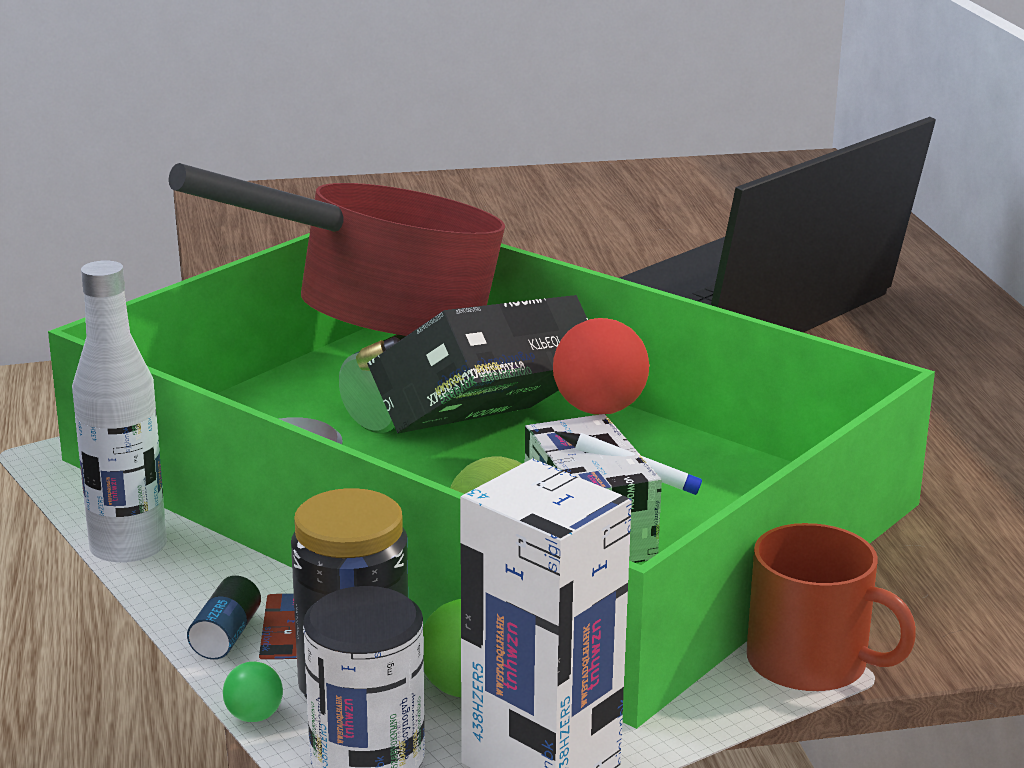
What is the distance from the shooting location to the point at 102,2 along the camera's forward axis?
3.609 metres

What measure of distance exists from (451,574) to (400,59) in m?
2.701

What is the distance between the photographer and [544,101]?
12.979ft

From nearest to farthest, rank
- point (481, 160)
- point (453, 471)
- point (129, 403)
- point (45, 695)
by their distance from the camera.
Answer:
point (129, 403) < point (453, 471) < point (45, 695) < point (481, 160)

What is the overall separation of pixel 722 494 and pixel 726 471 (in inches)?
1.62

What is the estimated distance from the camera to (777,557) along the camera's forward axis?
1.277 metres

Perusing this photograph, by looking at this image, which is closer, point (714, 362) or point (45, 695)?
point (714, 362)

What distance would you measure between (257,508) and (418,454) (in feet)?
0.664

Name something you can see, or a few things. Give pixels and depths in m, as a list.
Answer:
- battery (224, 617): 1.258 m
- can (365, 679): 1.093 m

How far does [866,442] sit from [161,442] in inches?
21.74

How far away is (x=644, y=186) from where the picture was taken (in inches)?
86.71

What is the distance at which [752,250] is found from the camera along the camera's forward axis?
5.414 ft

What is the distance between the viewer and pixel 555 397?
164.8 centimetres

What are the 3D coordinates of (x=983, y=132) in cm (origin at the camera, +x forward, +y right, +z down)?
(192.6, 50.5, -26.9)

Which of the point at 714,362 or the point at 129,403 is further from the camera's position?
the point at 714,362

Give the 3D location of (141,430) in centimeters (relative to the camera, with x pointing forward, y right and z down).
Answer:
(134.6, -27.7, 3.5)

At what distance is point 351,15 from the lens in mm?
3759

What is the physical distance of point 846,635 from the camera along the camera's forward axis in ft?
4.008
